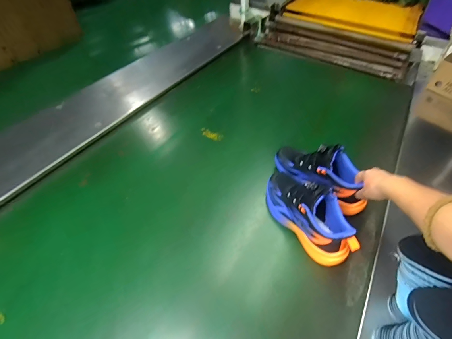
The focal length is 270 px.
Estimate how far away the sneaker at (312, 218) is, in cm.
56.3
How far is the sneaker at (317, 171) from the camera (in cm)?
62.9
